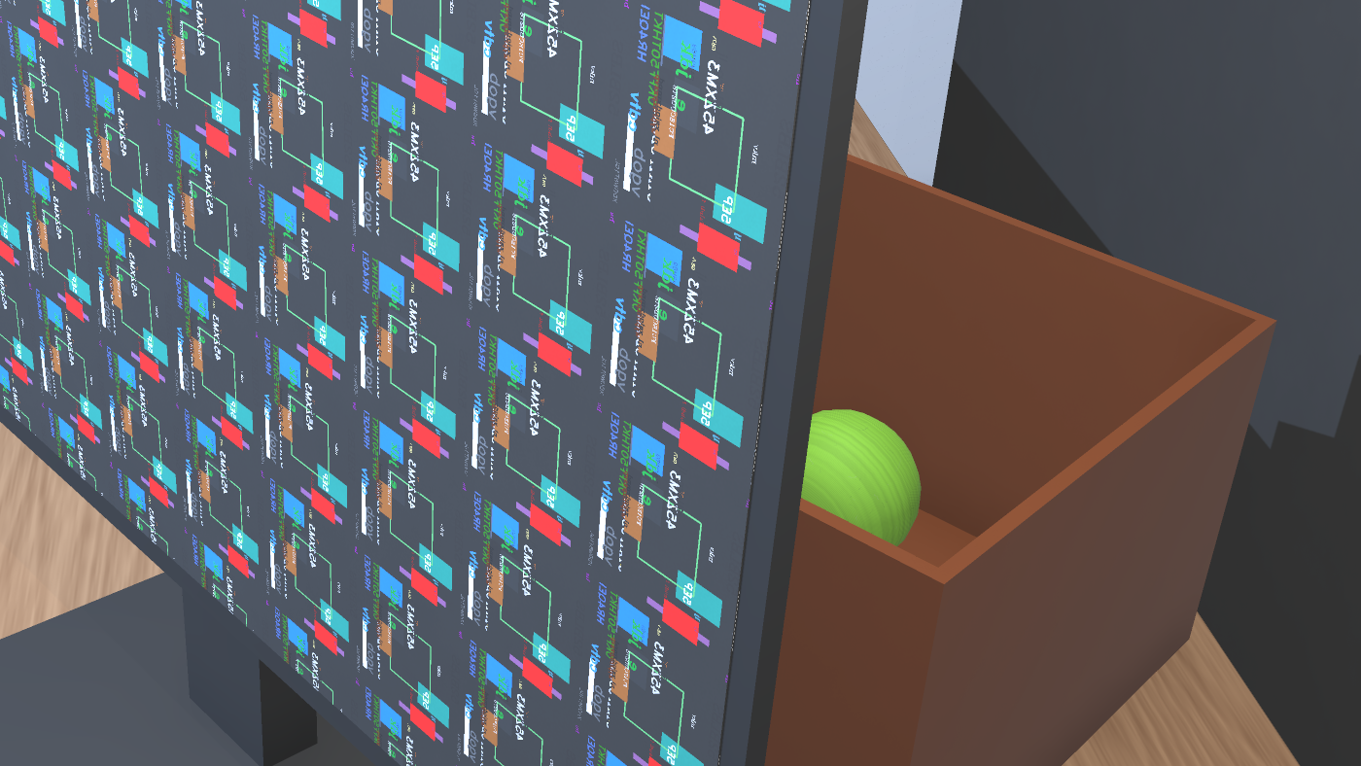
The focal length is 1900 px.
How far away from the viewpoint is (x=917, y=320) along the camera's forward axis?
91.1cm

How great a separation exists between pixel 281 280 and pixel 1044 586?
11.71 inches

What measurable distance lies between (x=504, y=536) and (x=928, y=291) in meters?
0.403

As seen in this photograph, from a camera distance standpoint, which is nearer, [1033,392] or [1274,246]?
[1033,392]

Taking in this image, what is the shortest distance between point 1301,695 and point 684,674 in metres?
0.899

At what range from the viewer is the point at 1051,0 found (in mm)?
1671

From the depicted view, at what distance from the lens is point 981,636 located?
664 mm

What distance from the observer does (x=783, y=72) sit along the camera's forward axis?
1.332 ft

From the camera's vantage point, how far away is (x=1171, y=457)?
2.480 ft

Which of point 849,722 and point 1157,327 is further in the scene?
point 1157,327

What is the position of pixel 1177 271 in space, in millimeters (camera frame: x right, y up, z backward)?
(379, 85, -1446)

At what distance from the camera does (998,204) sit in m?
1.808

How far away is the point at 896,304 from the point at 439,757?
15.21 inches

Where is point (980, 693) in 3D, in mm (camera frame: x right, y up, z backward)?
(108, -112, -686)

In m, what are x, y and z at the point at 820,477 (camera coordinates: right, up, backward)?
(0.060, -0.041, -0.822)

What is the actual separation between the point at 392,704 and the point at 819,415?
28.4cm

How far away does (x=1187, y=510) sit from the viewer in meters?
0.801

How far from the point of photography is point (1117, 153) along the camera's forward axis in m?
1.546

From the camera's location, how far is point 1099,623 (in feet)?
2.510

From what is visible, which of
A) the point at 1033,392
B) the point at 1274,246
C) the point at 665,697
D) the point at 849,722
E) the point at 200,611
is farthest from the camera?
the point at 1274,246

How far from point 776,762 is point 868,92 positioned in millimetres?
2817

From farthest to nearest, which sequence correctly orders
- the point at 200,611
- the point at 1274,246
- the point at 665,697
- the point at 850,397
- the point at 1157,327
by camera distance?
the point at 1274,246
the point at 850,397
the point at 1157,327
the point at 200,611
the point at 665,697
